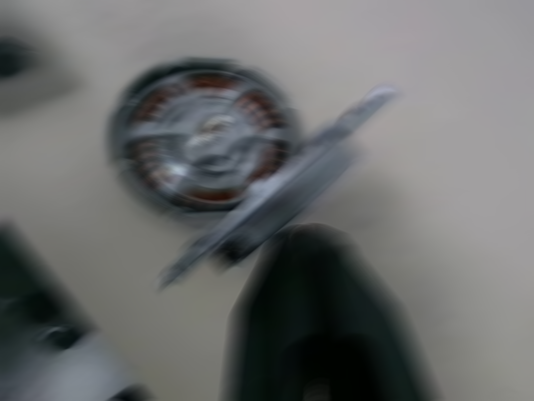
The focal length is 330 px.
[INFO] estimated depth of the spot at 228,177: 175 millimeters
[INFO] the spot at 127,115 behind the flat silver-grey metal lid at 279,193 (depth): 74 millimeters
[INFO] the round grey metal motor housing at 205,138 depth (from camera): 173 millimeters
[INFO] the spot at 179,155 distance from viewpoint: 171 millimeters
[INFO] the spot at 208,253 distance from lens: 91 millimeters
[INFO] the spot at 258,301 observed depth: 70 millimeters
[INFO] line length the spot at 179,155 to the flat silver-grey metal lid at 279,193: 93 millimeters
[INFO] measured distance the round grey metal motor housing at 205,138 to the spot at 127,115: 41 millimeters
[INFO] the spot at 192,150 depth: 171 millimeters
